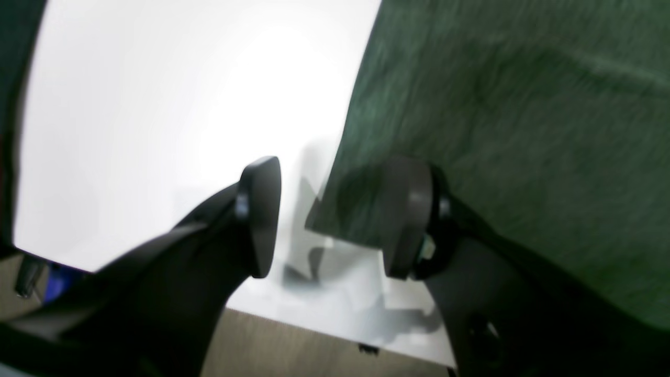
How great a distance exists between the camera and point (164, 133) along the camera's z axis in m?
0.138

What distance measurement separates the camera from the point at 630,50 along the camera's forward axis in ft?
0.391

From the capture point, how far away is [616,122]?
4.87 inches

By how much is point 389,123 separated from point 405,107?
0.010 meters

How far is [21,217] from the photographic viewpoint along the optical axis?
14.9 cm

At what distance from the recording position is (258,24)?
12.9 cm

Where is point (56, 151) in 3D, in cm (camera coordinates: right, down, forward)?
(-14.5, -2.1, 14.3)

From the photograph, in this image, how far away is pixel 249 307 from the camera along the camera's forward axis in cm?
14.8

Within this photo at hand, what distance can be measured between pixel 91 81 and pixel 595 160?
24.0 cm

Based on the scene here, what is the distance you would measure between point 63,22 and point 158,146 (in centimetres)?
7.5

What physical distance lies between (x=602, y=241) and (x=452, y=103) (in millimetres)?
96

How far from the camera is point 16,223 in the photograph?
0.490 ft

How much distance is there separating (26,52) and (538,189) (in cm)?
25.7

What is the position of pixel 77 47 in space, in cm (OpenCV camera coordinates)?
(-12.8, -7.0, 13.6)

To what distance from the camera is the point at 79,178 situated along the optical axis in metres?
0.144

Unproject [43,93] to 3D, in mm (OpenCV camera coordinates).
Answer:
(-149, -49, 139)

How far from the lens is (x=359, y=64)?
128 mm

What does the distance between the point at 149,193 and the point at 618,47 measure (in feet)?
0.742
